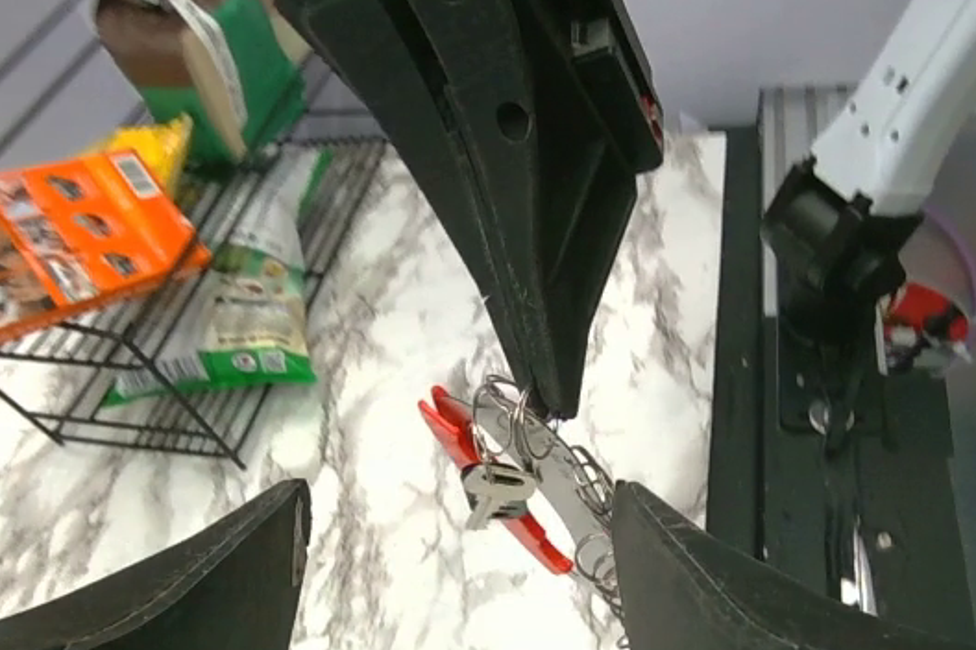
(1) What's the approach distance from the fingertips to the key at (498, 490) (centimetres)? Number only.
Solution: 4.3
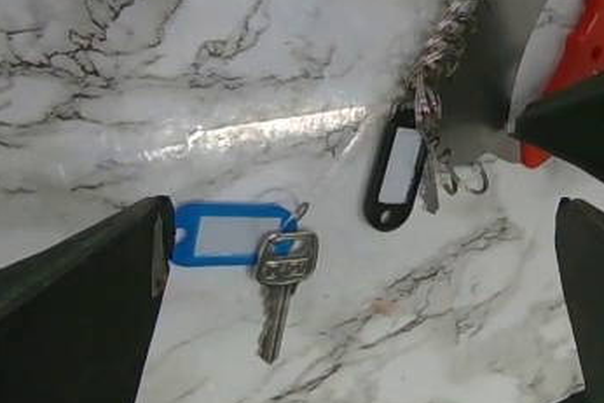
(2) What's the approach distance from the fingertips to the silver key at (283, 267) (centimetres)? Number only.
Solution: 3.7
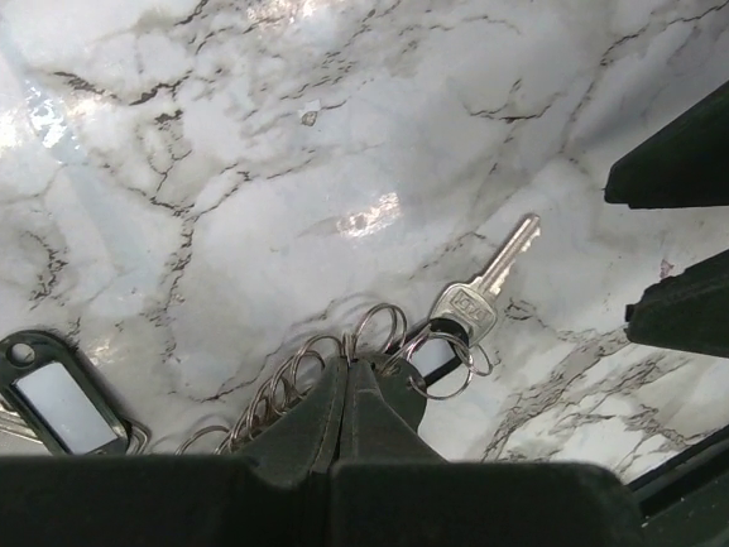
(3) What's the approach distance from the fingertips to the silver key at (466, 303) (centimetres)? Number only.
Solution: 3.4
